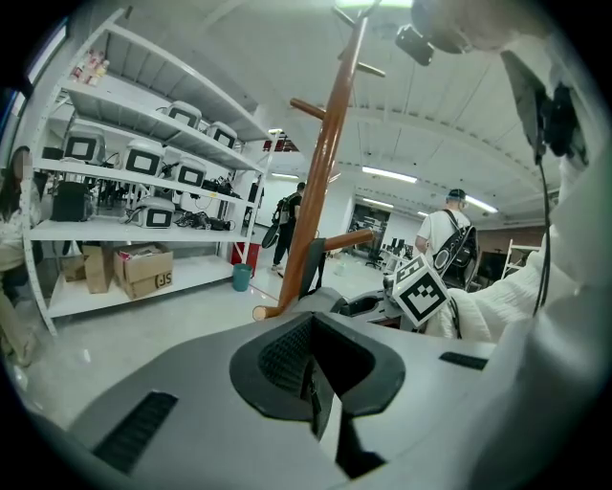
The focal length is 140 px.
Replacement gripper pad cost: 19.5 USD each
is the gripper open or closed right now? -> Looks at least partly open
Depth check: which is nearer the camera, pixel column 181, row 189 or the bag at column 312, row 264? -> bag at column 312, row 264
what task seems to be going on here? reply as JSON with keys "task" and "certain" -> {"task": "possibly hanging something on or taking it off a wooden coat rack", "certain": false}
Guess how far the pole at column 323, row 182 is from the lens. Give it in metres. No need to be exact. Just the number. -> 0.19
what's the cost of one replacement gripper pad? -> 19.5 USD
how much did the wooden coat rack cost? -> Can't tell what the coat rack cost from a photo.
